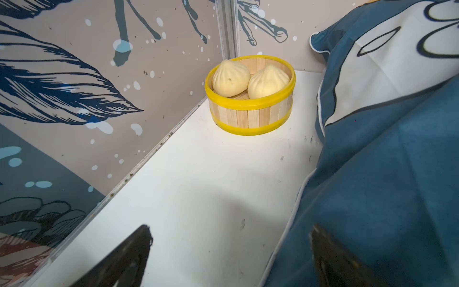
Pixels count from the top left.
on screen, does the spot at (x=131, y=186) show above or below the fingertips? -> Above
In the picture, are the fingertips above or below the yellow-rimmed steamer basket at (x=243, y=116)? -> Below
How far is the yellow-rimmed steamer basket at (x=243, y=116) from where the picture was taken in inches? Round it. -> 10 in
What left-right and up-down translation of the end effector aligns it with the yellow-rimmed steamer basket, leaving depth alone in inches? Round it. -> Right by 1 in, up by 0 in
